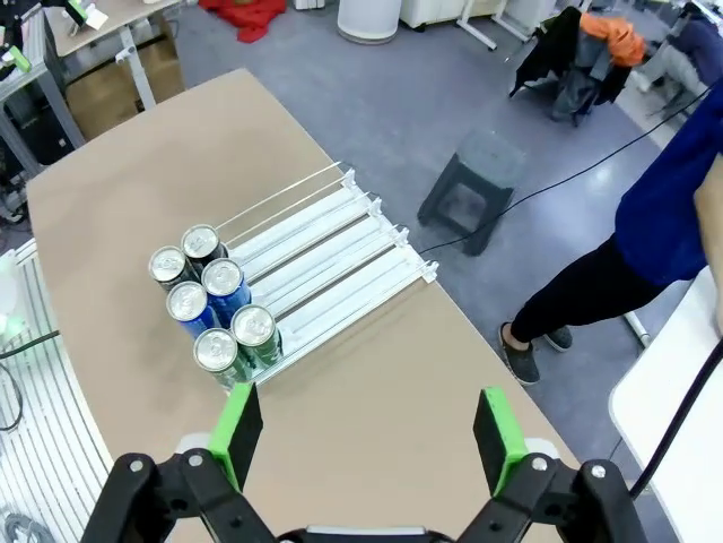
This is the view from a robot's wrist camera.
- Given a 3 centimeters finger opening, is the green can at 257,334 too wide? Reply YES or NO.
= YES
- Relative to the photo, should the black can at 201,246 be pushed down or up so it arrives at the green can at 257,334?
= down
- If we moved the blue can at 224,282 instead of the camera, which way sideways would it need to go to be horizontally centred in the photo?
= right
- Identify the direction, left or right, in which the black can at 201,246 must move to be horizontally centred in the picture.
= right
